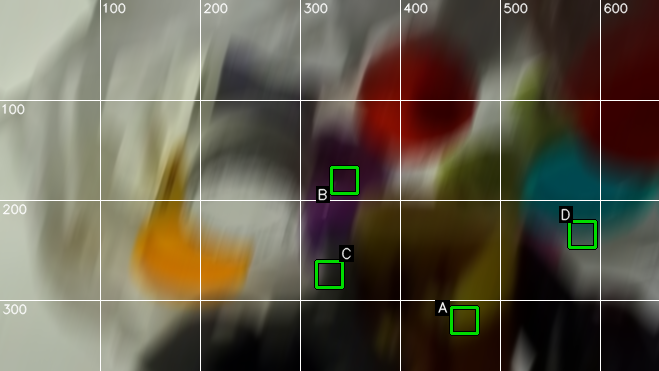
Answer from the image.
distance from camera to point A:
142 mm.
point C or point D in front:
Point C.
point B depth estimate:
279 mm.
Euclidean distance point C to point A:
29 mm.
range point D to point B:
108 mm.
